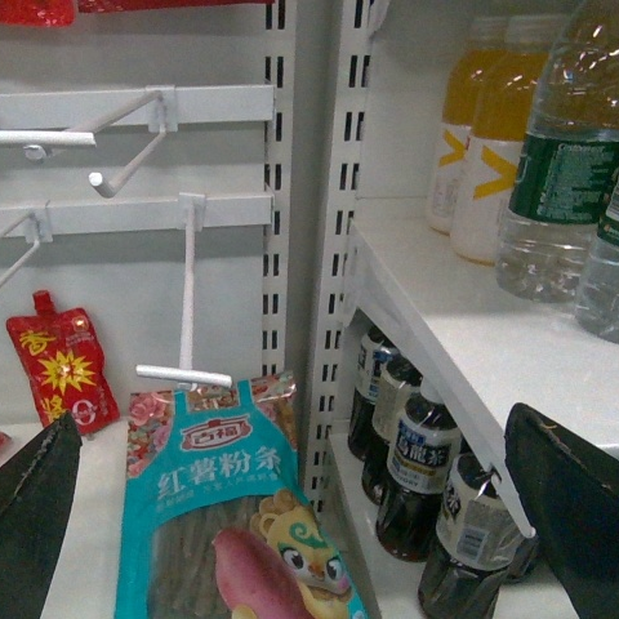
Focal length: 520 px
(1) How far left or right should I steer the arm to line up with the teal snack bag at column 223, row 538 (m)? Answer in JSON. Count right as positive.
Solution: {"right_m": -0.024}
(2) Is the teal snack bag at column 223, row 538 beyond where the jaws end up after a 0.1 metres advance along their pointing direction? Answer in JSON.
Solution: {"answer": true}
